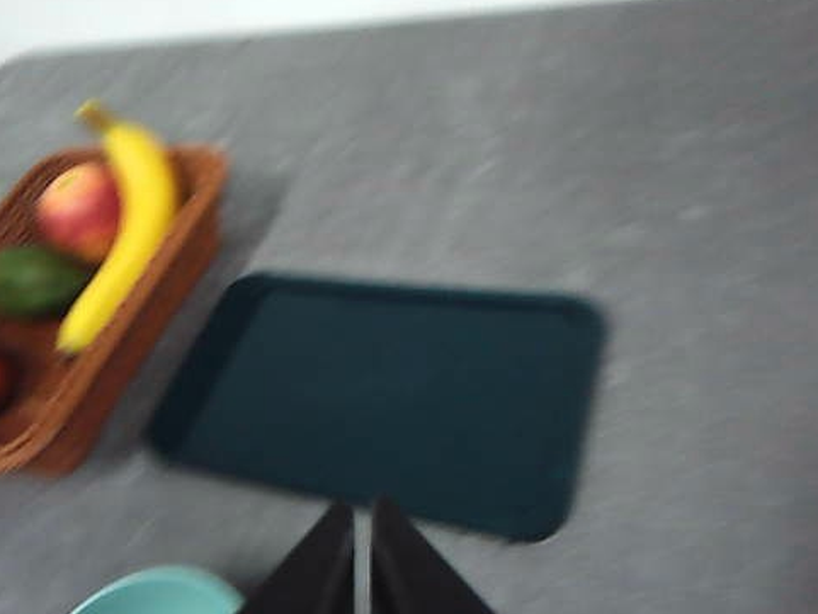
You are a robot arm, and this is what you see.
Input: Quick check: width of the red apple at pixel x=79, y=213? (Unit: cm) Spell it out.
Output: six centimetres
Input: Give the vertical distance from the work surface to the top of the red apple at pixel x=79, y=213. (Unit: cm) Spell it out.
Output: eight centimetres
